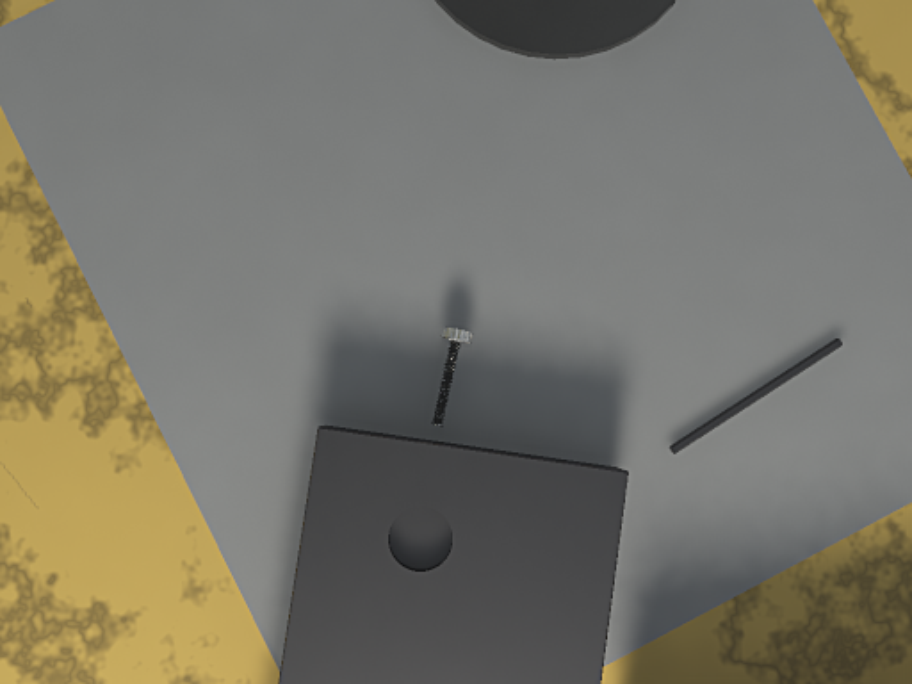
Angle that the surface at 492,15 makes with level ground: 0°
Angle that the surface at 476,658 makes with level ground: 0°
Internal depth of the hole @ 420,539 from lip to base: 0.4 centimetres
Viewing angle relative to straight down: 4°
